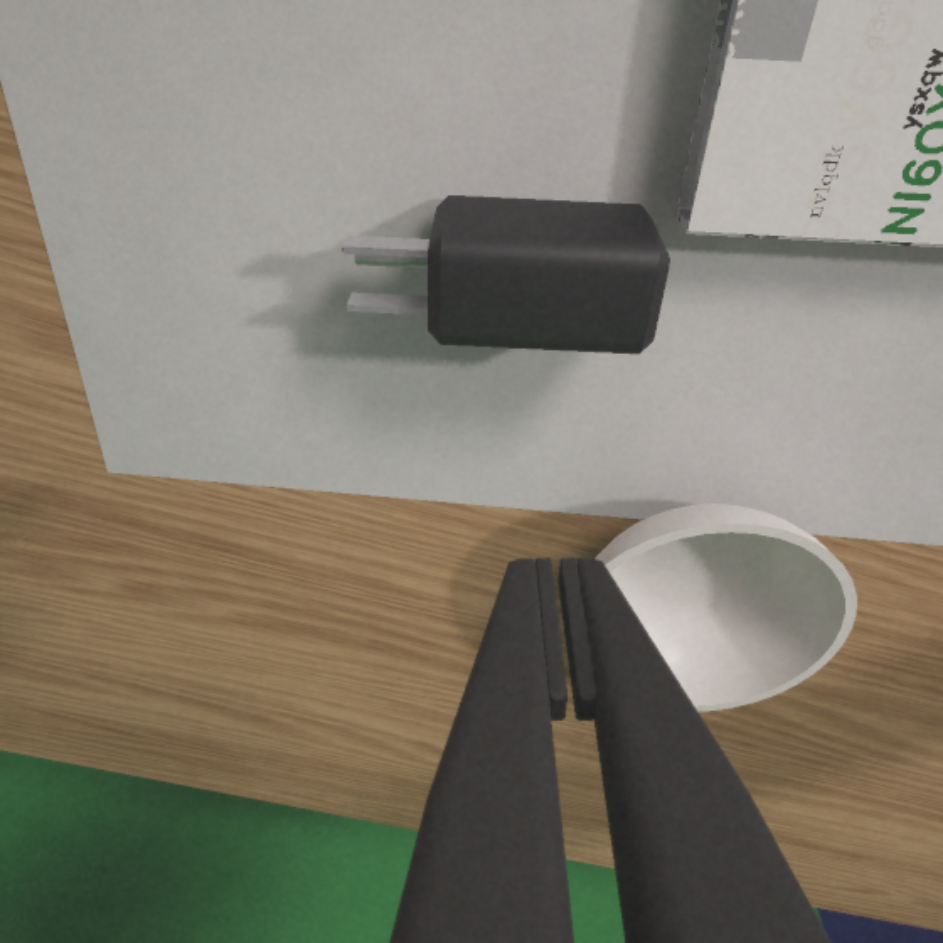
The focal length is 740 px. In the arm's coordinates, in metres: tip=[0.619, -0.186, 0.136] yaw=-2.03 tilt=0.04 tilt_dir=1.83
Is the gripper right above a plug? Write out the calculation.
Plug: at (529, 275)
Going straight down, the gripper lands at: (535, 322)
Error right in the picture ≈ -0.002 m
Error up in the picture ≈ 0.010 m
Picture right, in the arm's axes = (cos(yaw), sin(yaw)) = (cos(-2.03), sin(-2.03)) = (-0.443, -0.896)
Picture up, in the arm's axes = (-sin(yaw), cos(yaw)) = (0.896, -0.443)
Move = error right · picture right + error up · picture up = -0.002 · (-0.443, -0.896) + 0.010 · (0.896, -0.443) = (0.010, -0.003) m
Target = tip + move = (0.619, -0.186) + (0.010, -0.003) = (0.629, -0.189) m
Length of the move = √(0.010² + (-0.003)²) = 0.010 m
Lined up (within 0.02 m)? 0.010 < 0.02, so yes
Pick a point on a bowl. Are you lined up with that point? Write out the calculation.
Bowl: at (733, 600)
Going straight down, the gripper lands at: (535, 322)
Error right in the picture ≈ 0.069 m
Error up in the picture ≈ -0.110 m
Picture right, in the arm's axes = (cos(yaw), sin(yaw)) = (cos(-2.03), sin(-2.03)) = (-0.443, -0.896)
Picture up, in the arm's axes = (-sin(yaw), cos(yaw)) = (0.896, -0.443)
Move = error right · picture right + error up · picture up = 0.069 · (-0.443, -0.896) + (-0.110) · (0.896, -0.443) = (-0.129, -0.013) m
Target = tip + move = (0.619, -0.186) + (-0.129, -0.013) = (0.490, -0.199) m
Length of the move = √((-0.129)² + (-0.013)²) = 0.130 m
Lined up (within 0.02 m)? 0.130 ≥ 0.02, so no
